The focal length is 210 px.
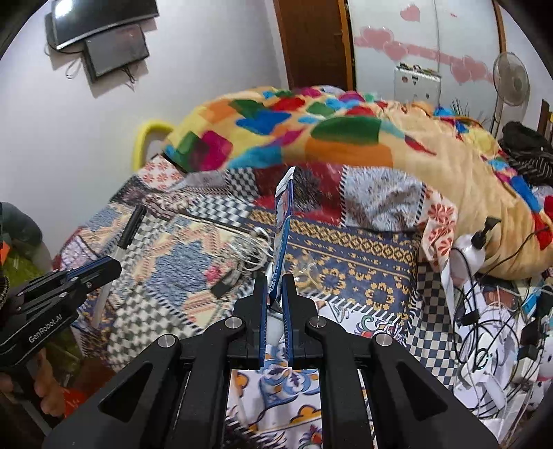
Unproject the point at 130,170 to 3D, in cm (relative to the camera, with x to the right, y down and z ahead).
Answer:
(-88.2, -37.0, 110.1)

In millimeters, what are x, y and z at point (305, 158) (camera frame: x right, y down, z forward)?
(73, -145, 422)

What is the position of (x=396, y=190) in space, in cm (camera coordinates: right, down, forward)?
(22.4, -6.7, 32.5)

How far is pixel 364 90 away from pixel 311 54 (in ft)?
3.318

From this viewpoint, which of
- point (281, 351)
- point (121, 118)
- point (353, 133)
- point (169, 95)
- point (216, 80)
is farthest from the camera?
point (216, 80)

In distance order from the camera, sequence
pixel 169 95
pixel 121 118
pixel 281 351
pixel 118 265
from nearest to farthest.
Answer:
pixel 118 265
pixel 281 351
pixel 121 118
pixel 169 95

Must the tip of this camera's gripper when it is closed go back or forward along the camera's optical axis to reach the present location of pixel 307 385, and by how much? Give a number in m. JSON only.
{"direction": "forward", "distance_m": 0.060}

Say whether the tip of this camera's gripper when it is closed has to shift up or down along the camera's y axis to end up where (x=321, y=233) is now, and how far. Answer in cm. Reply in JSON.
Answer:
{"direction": "up", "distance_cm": 2.8}

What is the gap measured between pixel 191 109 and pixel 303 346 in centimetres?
173.2

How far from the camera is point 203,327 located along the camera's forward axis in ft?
0.856

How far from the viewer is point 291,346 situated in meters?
0.068

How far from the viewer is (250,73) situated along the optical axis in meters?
1.783

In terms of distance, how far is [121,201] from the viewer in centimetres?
56.9

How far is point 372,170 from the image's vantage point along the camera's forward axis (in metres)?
0.354

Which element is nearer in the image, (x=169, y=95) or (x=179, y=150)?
(x=179, y=150)

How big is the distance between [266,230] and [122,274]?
0.312 meters

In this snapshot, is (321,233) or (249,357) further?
(321,233)

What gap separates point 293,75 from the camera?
7.228 ft

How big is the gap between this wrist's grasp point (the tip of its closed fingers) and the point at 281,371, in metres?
0.151

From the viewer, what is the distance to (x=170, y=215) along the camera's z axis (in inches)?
17.76

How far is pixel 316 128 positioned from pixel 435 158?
10.92 inches

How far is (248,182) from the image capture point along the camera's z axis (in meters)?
0.508

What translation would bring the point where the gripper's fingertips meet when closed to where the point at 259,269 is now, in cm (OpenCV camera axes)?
(-1.7, 2.3, 17.7)

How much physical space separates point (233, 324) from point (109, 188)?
53.58 inches

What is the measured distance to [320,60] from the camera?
1902 millimetres

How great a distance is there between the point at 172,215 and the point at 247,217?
193 mm

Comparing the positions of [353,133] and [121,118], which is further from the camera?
[121,118]
